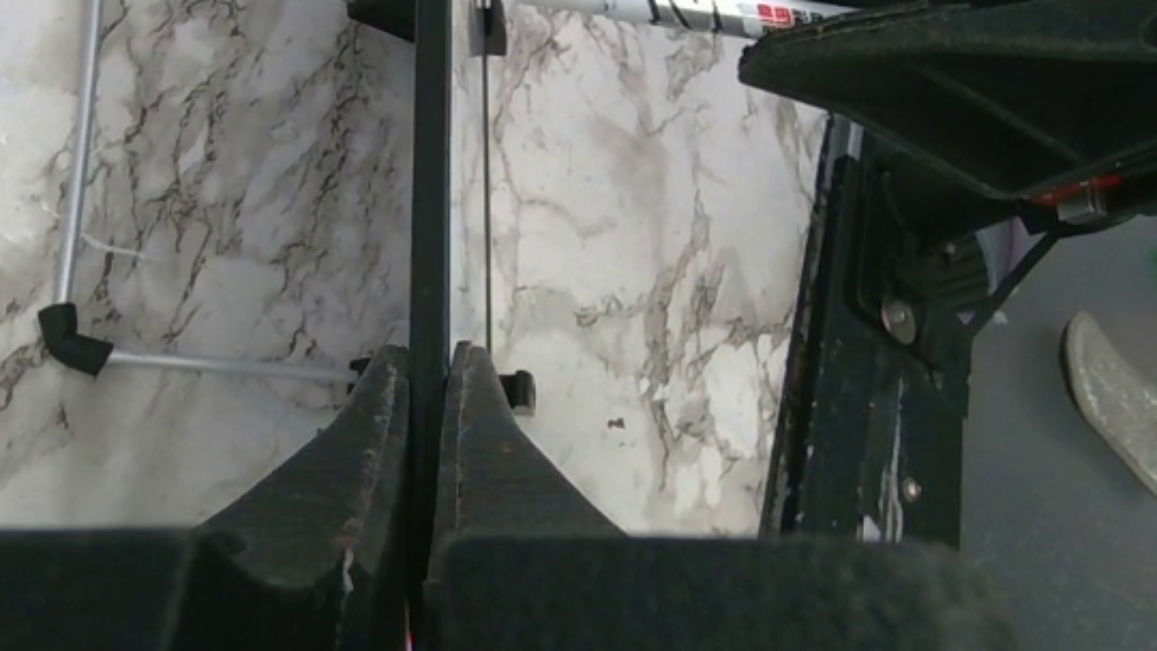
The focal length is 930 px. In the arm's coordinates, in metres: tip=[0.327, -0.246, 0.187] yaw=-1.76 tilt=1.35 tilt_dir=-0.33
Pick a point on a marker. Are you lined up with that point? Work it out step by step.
Marker: at (643, 3)
Spot straight below the gripper: (158, 518)
Offset right in the image ≈ 0.044 m
Offset up in the image ≈ 0.088 m
Image right, in the arm's axes = (cos(yaw), sin(yaw)) = (cos(-1.76), sin(-1.76)) = (-0.188, -0.982)
Image up, in the arm's axes = (-sin(yaw), cos(yaw)) = (0.982, -0.188)
Move = offset right * image right + offset up * image up = 0.044 * (-0.188, -0.982) + 0.088 * (0.982, -0.188) = (0.078, -0.060) m
Target = tip + move = (0.327, -0.246) + (0.078, -0.060) = (0.405, -0.306) m
Distance to move = sqrt(0.078^2 + (-0.060)^2) = 0.098 m
Lined up (within 0.02 m)? 0.098 >= 0.02, so no
